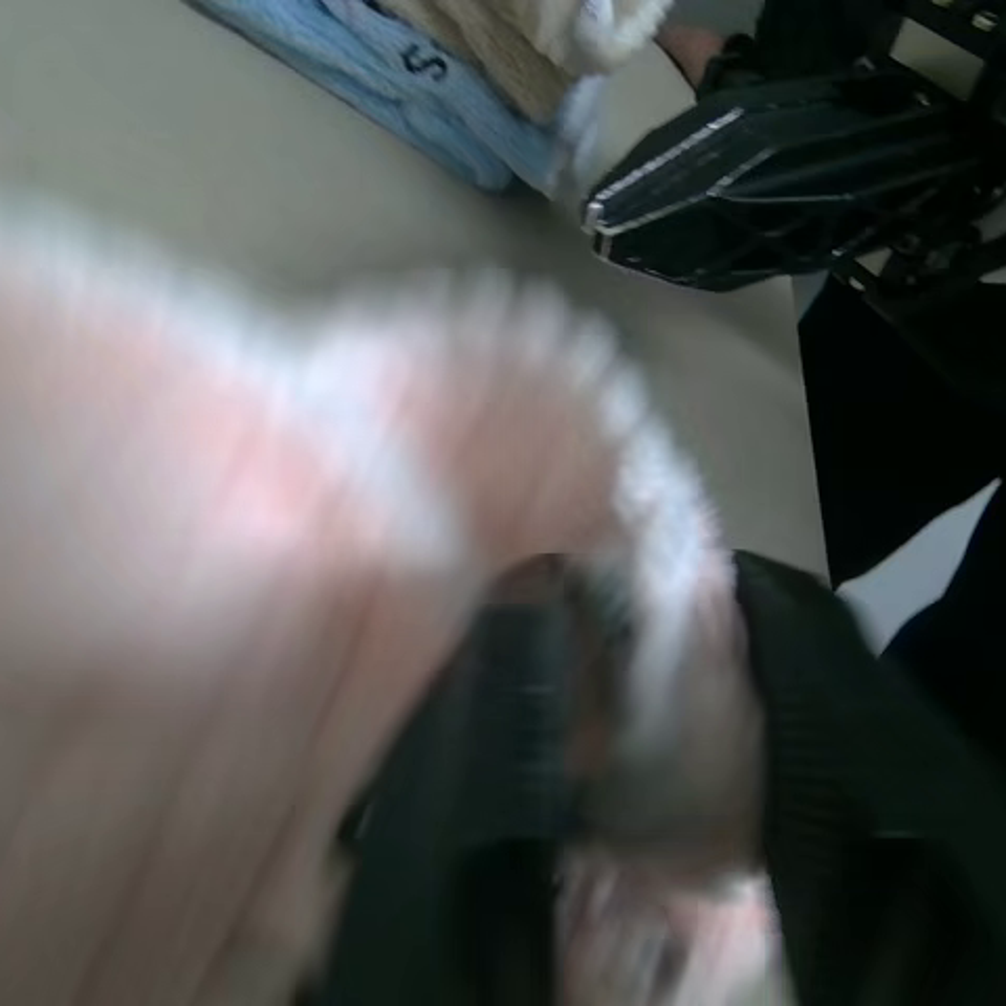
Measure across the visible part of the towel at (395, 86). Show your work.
True size ≈ 12.1 cm
Edge pixels: (242, 35), (590, 151)
Size in the image = √((590 - 242)² + (151 - 35)²) = 367 px
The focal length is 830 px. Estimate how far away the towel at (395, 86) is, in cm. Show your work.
Distance from the camera = focal length · true size / size in the image = 830 · 12.1 / 367 = 27.4 cm
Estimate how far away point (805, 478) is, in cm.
29.8
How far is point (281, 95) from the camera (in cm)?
24.7
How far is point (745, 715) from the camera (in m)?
0.077
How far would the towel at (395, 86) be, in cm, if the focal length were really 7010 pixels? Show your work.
Distance from the camera = focal length · true size / size in the image = 7010 · 12.1 / 367 = 231.1 cm
